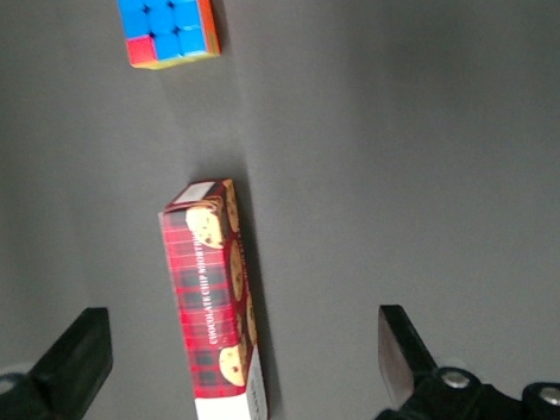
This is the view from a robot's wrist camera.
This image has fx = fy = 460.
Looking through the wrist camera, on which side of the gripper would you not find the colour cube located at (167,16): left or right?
right
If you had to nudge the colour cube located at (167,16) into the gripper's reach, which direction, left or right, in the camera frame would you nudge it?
right
